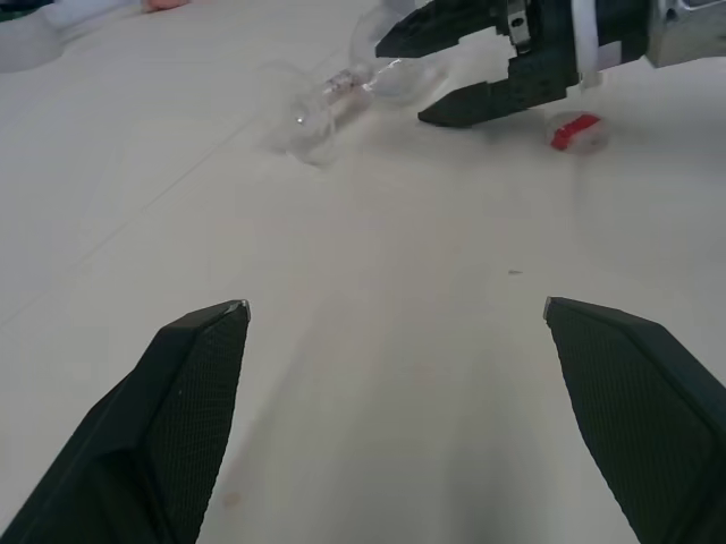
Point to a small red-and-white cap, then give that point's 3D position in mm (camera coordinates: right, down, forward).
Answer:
(576, 132), at (135, -91, 283)

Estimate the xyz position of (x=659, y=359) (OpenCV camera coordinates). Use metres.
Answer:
(0.045, 0.013, 0.068)

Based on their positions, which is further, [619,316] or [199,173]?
[199,173]

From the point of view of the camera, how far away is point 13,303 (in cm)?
23.0

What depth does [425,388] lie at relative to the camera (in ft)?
0.577

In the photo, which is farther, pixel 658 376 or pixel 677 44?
pixel 677 44

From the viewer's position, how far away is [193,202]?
0.285 metres

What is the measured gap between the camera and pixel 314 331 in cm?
20.4

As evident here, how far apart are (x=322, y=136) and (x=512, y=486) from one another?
259 mm

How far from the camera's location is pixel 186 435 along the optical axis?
0.068 metres

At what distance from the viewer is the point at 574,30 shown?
9.12 inches

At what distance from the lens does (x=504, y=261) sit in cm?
22.6

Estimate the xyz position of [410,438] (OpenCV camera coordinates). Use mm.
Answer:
(17, 60, 163)

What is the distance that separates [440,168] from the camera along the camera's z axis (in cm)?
28.6

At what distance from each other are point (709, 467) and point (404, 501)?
10.8 cm

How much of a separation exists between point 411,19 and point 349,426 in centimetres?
22.8

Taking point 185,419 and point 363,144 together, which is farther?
point 363,144

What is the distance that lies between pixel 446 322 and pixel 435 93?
227 mm
